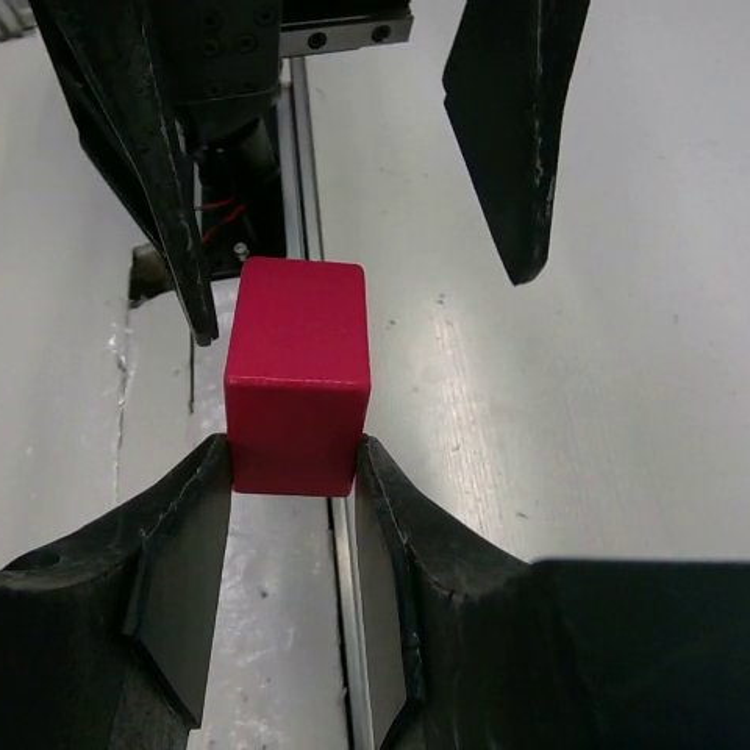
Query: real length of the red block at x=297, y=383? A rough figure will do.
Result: 6 centimetres
